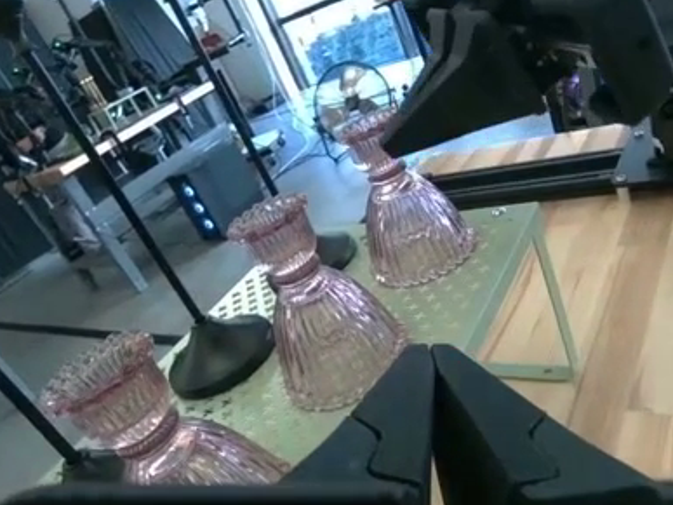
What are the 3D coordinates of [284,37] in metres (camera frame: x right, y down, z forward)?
(-0.433, -1.829, 4.929)

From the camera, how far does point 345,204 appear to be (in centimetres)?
340.6

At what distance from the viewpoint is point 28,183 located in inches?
138.42

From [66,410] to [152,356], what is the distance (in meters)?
0.031

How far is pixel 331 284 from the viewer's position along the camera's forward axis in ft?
0.915

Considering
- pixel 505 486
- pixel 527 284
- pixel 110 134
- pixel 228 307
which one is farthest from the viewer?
pixel 110 134

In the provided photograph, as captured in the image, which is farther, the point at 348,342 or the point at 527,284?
the point at 527,284

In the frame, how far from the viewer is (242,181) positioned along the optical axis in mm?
3814

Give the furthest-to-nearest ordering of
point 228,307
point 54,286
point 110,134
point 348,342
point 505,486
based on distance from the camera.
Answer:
1. point 54,286
2. point 110,134
3. point 228,307
4. point 348,342
5. point 505,486

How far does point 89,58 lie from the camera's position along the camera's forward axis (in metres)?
3.762

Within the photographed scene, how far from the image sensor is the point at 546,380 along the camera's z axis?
0.421 meters

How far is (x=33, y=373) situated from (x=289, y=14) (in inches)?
132.02

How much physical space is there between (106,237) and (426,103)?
11.595ft

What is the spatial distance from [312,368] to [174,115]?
12.482 feet

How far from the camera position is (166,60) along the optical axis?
4152mm

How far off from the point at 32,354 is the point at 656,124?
3734 mm

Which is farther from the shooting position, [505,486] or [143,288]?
[143,288]

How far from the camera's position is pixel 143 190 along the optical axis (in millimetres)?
3612

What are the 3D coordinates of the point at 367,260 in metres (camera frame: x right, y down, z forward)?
(0.023, 0.006, 0.393)

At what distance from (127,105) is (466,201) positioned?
11.369 ft

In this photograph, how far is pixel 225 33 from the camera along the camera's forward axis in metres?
4.943

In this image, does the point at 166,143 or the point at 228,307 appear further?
the point at 166,143

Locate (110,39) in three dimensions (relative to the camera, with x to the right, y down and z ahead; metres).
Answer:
(-1.478, -1.399, 3.880)
